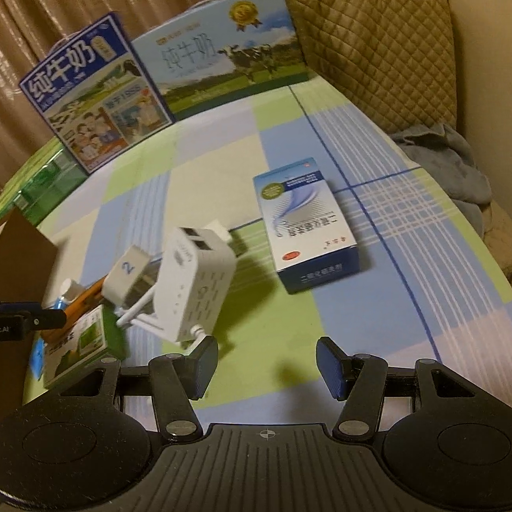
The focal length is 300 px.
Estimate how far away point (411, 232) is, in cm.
24.7
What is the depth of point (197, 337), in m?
0.225
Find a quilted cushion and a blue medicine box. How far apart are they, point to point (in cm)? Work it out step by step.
Quilted cushion: at (378, 60), depth ≈ 50.5 cm
Blue medicine box: at (307, 232), depth ≈ 23.1 cm
Gap in the image plane ≈ 49.5 cm
Depth gap = 50.5 − 23.1 = 27.4 cm
Distance = √(gap in the image plane² + depth gap²) = √(49.5² + 27.4²) = 56.6 cm
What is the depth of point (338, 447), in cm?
5.1
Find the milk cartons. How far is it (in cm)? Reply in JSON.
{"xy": [93, 97], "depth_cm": 41.1}
